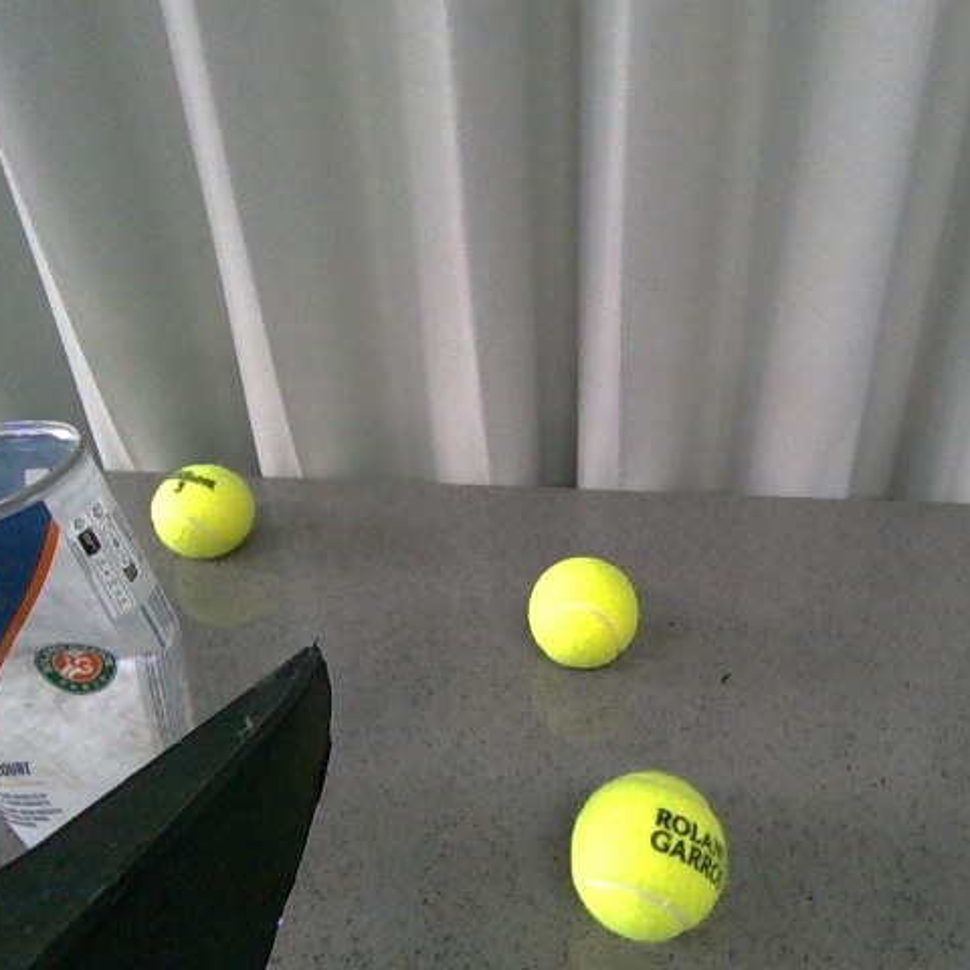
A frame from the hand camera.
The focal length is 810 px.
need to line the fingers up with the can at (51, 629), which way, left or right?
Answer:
left
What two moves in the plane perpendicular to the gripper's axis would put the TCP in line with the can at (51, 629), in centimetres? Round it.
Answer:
left: 18 centimetres / down: 9 centimetres
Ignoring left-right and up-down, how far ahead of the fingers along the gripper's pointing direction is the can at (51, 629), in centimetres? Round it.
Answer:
12 centimetres
